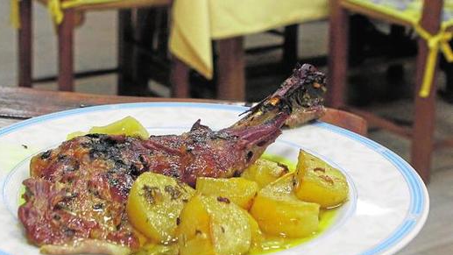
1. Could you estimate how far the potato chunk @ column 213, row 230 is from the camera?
66.7 centimeters from the camera.
